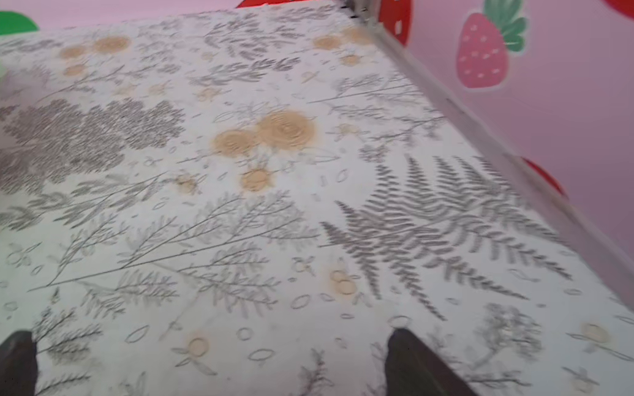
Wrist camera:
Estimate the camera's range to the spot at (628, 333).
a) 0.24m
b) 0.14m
a
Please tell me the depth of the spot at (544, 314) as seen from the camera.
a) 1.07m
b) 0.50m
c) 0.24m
c
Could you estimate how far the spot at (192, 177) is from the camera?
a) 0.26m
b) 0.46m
a
